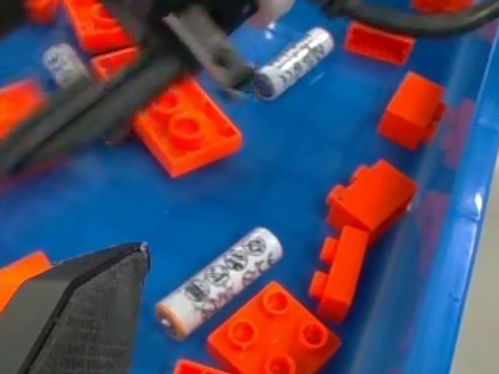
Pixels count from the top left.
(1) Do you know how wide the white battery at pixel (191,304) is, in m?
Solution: 0.013
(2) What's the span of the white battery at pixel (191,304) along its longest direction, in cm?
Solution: 4.6
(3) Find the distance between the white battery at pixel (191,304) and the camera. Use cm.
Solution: 18.3
